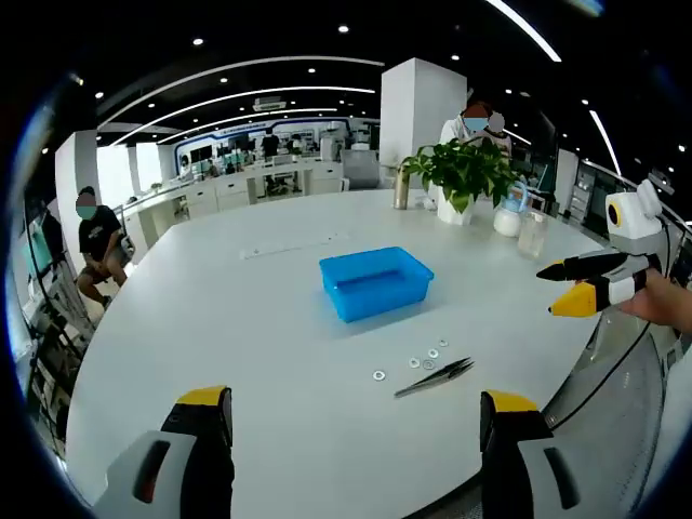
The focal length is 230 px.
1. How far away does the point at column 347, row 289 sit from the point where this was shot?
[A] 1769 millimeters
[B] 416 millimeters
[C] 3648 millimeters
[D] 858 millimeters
[B]
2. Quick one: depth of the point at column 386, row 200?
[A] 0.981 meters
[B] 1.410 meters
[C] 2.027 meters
[A]
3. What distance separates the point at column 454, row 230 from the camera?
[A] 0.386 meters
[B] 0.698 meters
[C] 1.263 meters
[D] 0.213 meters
[B]
